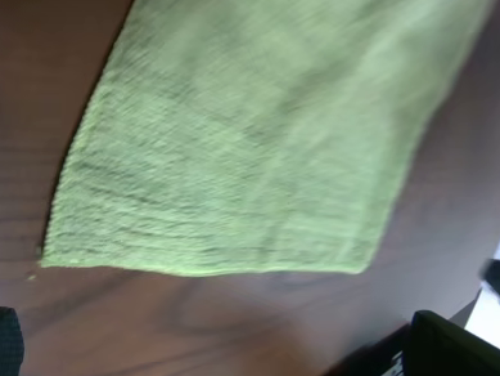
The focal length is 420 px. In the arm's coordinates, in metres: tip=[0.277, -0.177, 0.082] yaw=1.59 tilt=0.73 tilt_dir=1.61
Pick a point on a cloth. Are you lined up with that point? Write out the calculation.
Cloth: pixel (289, 53)
Going straight down, the gripper lands at: (42, 190)
Offset right in the picture ≈ 0.138 m
Offset up in the picture ≈ 0.038 m
Picture right, in the arm's axes = (cos(yaw), sin(yaw)) = (cos(1.59), sin(1.59)) = (-0.019, 1.000)
Picture up, in the arm's axes = (-sin(yaw), cos(yaw)) = (-1.000, -0.019)
Move = offset right × picture right + offset up × picture up = 0.138 × (-0.019, 1.000) + 0.038 × (-1.000, -0.019) = (-0.041, 0.137) m
New position = tip + move = (0.277, -0.177) + (-0.041, 0.137) = (0.236, -0.040) m
Length of the move = √((-0.041)² + 0.137²) = 0.143 m
Lined up (within 0.02 m)? 0.143 ≥ 0.02, so no
